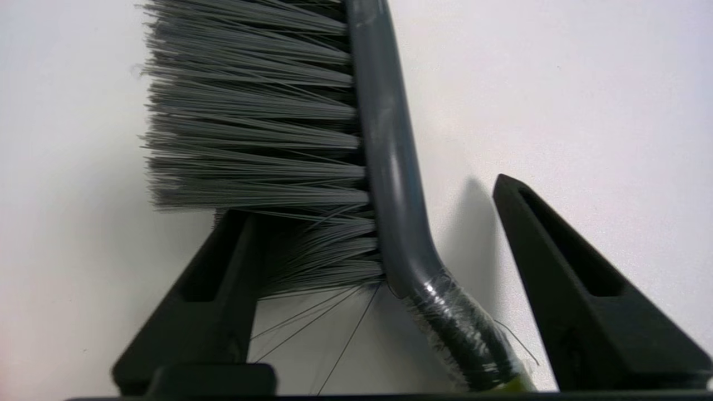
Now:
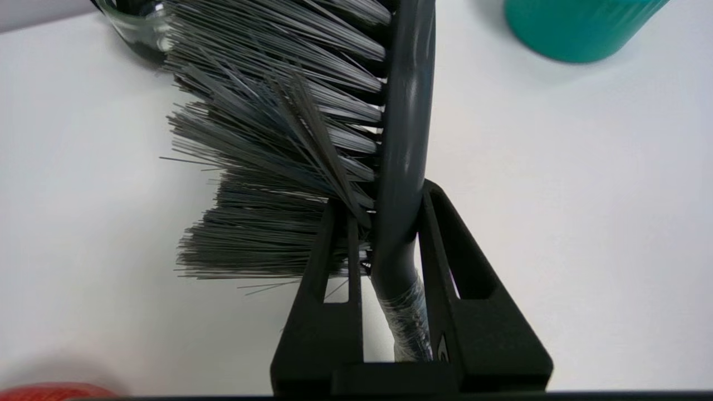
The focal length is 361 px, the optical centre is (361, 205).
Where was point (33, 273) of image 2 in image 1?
out of view
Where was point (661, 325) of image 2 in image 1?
out of view
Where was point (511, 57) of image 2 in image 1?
out of view
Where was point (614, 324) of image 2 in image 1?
out of view
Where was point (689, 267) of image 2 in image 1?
out of view
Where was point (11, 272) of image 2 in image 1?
out of view
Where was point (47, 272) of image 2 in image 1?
out of view
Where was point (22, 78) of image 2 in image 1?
out of view
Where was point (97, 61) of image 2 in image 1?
out of view
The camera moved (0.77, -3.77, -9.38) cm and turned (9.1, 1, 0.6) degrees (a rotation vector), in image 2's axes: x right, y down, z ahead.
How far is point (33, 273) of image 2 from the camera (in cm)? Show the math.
Same point in image 1: out of view, so can't triangulate
Depth ≈ 21.7 cm
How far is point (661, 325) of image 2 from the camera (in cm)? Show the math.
Same point in image 1: out of view, so can't triangulate
Depth ≈ 21.3 cm
